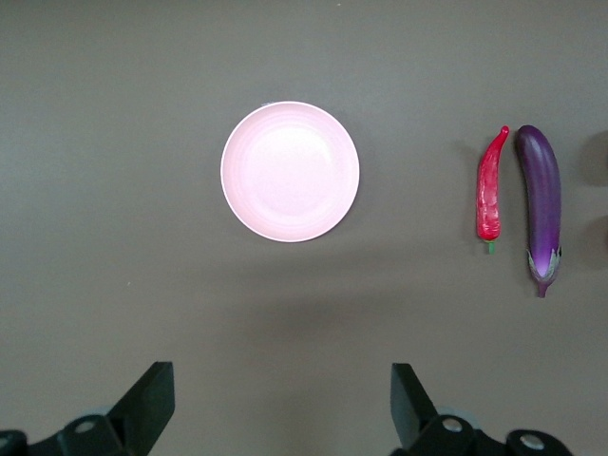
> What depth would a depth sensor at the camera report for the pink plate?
53.7 cm
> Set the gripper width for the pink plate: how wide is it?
19.5 cm
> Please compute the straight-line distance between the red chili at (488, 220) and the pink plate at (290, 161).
29.6 cm
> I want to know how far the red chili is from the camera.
52.1 cm
